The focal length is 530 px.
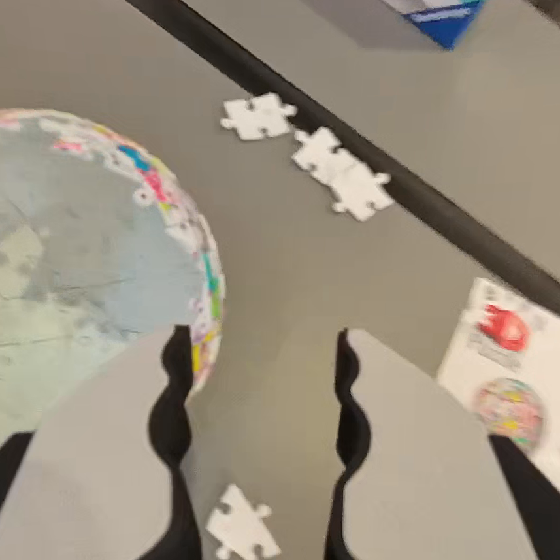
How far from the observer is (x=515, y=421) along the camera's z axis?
0.29 meters

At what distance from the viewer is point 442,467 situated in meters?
0.08

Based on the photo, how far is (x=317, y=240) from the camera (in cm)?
30.9

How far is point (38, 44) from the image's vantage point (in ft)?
1.05

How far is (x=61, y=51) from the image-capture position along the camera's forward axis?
0.32 m

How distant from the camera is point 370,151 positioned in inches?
13.20

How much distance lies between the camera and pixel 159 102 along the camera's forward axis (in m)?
0.32

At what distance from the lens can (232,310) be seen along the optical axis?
0.28 m
